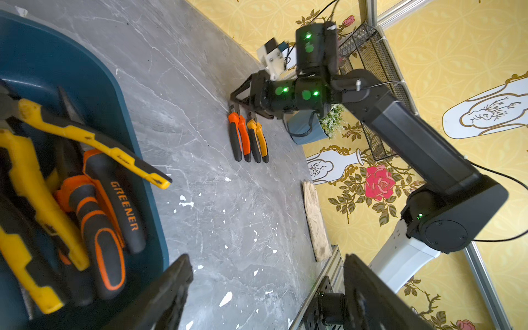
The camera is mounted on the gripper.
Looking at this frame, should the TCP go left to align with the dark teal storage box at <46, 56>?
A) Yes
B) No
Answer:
A
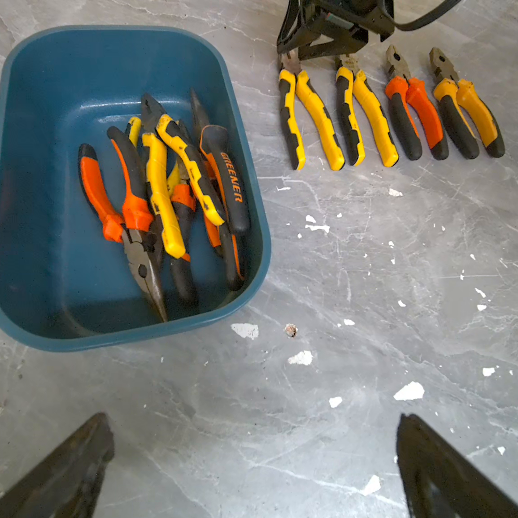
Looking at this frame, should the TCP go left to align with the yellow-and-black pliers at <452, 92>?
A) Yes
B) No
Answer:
B
